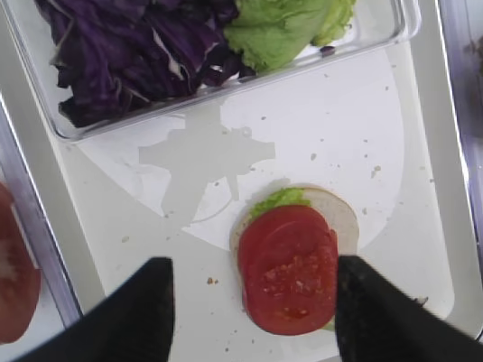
Which side of the fingers is the red tomato slice at (2, 281) on, and how far over? Tell me briefly. Answer: Looks like 5 inches to the left.
Along the approach vector, what's the offset from the TCP to the red tomato slice at (2, 281)? Answer in a sentence. Answer: It's 4 inches.
